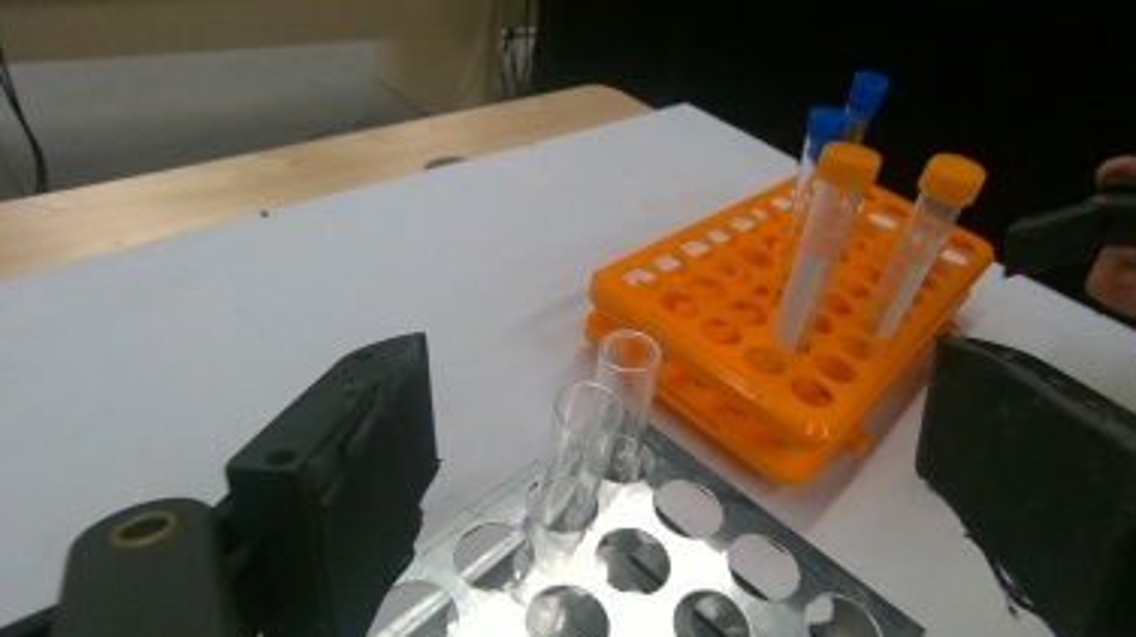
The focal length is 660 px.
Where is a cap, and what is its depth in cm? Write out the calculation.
Position in the image: (950, 182)
Opposite edges: (929, 167), (978, 191)
Size in pixels = √((978 - 929)² + (191 - 167)²) = 55 px
True size ≈ 1.9 cm
Depth = focal length · true size / size in pixels = 660 · 1.9 / 55 = 22.8 cm
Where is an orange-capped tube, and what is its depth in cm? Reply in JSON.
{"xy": [847, 167], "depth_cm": 23.0}
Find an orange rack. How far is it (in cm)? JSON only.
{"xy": [781, 403], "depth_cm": 25.0}
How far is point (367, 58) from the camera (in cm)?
213.7
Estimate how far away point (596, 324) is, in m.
0.305
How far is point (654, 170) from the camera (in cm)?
48.9
